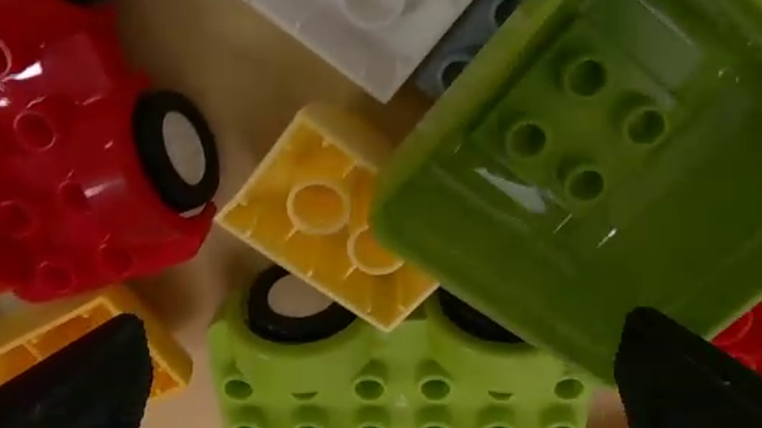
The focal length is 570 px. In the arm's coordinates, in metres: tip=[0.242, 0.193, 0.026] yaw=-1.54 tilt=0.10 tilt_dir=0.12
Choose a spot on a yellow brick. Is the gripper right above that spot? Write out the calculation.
Yellow brick: at (321, 203)
Spot straight below the gripper: (386, 265)
Gap right in the picture ~ -0.014 m
Gap up in the picture ~ 0.010 m
Picture right, in the arm's axes = (cos(yaw), sin(yaw)) = (cos(-1.54), sin(-1.54)) = (0.031, -1.000)
Picture up, in the arm's axes = (-sin(yaw), cos(yaw)) = (1.000, 0.031)
Move = gap right * picture right + gap up * picture up = -0.014 * (0.031, -1.000) + 0.010 * (1.000, 0.031) = (0.010, 0.014) m
New position = tip + move = (0.242, 0.193) + (0.010, 0.014) = (0.252, 0.207) m
Distance to move = sqrt(0.010**2 + 0.014**2) = 0.017 m
Lined up (within 0.02 m)? 0.017 < 0.02, so yes
